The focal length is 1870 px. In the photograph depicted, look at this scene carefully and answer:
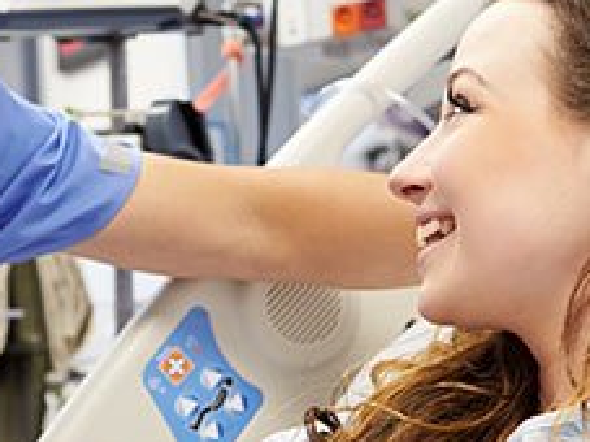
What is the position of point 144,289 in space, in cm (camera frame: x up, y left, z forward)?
(-14, 30, 372)

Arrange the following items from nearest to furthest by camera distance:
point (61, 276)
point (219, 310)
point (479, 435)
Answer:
point (479, 435), point (219, 310), point (61, 276)

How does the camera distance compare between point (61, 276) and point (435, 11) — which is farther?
point (61, 276)

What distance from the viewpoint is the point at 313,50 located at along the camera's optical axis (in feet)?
9.89

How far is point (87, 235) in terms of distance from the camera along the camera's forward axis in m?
1.62

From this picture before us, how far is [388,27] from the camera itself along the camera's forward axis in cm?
283

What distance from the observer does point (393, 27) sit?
112 inches

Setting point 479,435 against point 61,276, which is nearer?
point 479,435

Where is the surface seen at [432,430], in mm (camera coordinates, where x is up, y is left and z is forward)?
(-151, -99, 1360)

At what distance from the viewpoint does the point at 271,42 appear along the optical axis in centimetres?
267

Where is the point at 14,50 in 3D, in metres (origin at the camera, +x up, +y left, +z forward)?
(0.54, 0.90, 5.95)

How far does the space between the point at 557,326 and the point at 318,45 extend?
1.71m

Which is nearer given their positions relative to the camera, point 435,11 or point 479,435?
point 479,435

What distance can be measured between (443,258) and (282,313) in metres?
0.39

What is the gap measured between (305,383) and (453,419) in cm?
30

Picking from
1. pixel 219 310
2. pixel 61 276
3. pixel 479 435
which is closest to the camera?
pixel 479 435

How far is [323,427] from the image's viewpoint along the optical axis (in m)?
1.46

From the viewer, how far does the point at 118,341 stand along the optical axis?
159 centimetres

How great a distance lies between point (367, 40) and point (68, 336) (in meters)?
0.79

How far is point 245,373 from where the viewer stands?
1.63m

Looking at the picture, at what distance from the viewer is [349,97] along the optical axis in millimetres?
1693

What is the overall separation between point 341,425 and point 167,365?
0.21m

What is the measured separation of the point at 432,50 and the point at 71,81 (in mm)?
4018
